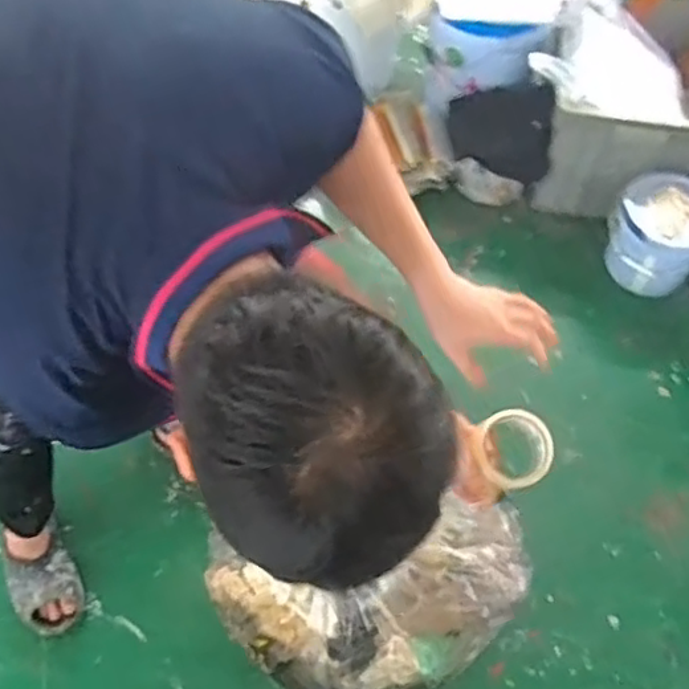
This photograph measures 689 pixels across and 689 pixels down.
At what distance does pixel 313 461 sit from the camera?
0.453 m

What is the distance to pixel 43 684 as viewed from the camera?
1.320m

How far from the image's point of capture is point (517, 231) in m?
1.827

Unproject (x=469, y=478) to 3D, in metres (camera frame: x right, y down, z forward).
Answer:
(0.152, 0.164, 0.950)

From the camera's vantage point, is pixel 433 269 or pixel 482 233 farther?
pixel 482 233

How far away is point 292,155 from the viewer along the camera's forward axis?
0.617m

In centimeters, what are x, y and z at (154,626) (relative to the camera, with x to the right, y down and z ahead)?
(-34.2, 50.7, 139.0)

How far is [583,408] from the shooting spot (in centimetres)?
154.6

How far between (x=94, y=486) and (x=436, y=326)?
872mm

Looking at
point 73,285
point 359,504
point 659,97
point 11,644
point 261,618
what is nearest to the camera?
point 359,504

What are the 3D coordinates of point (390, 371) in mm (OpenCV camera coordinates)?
(28, 17, 479)

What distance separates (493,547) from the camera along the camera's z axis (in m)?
1.043

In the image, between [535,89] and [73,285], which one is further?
[535,89]

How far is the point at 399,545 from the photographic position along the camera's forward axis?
0.492m

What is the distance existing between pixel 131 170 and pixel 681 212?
1325mm

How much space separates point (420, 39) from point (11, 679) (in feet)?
5.484

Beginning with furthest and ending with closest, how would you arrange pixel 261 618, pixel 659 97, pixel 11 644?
pixel 659 97 → pixel 11 644 → pixel 261 618

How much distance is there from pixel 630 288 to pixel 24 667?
141.5 cm

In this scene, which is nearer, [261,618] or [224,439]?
[224,439]

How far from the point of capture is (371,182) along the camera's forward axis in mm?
865

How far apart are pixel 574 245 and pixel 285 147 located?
1.323 m

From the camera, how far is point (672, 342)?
1.711m

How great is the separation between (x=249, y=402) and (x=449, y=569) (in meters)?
0.623
